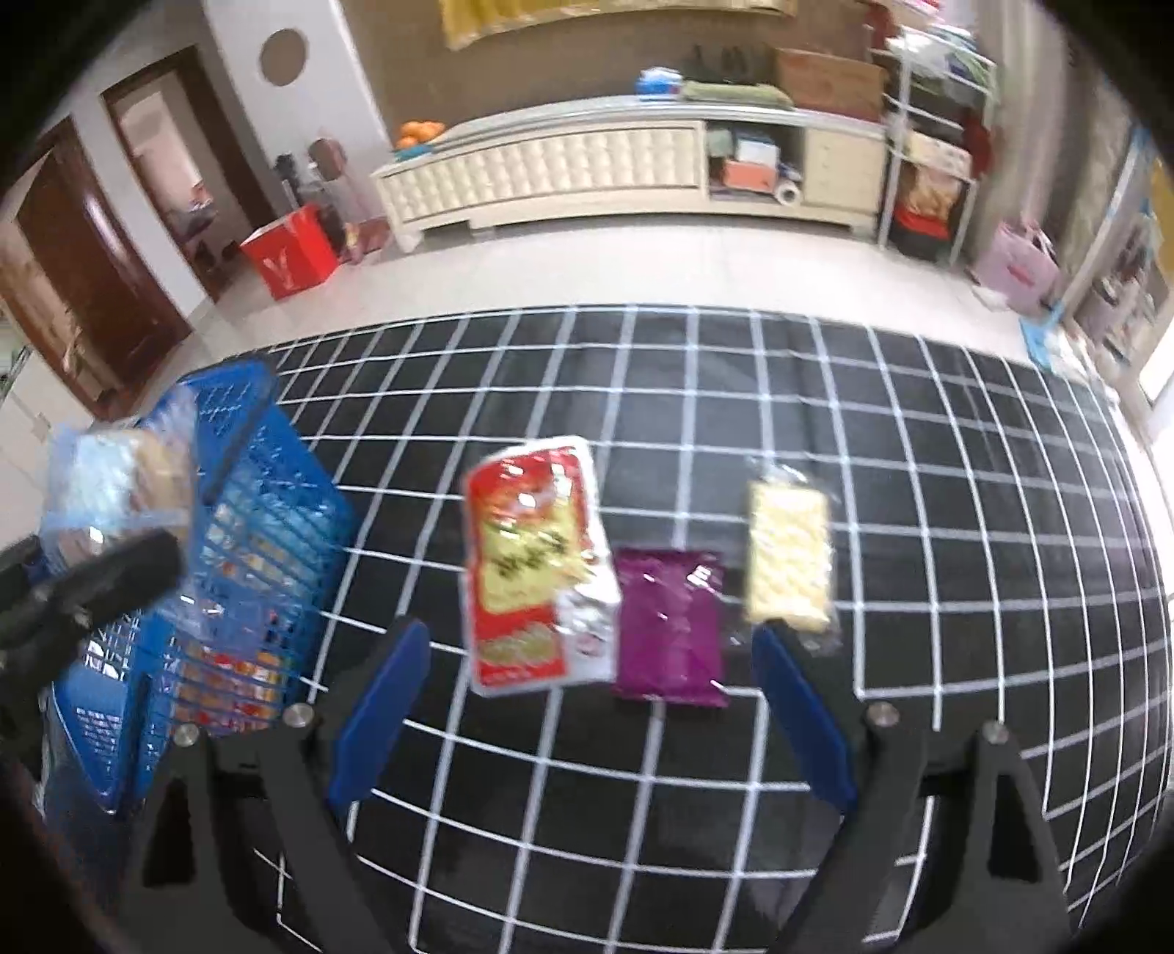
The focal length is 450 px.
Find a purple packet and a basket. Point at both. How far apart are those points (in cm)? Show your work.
Purple packet: at (668, 624), depth ≈ 21.2 cm
Basket: at (250, 544), depth ≈ 18.3 cm
Offset across the image ≈ 21.7 cm
Depth offset = 21.2 − 18.3 = 2.9 cm
Distance = √(offset across the image² + depth offset²) = √(21.7² + 2.9²) = 21.9 cm
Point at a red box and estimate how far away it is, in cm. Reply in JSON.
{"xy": [290, 250], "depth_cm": 136.6}
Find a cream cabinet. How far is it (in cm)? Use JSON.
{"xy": [588, 169], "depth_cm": 115.2}
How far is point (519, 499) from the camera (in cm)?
25.6
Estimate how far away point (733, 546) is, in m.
0.236
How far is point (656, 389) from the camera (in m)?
0.302
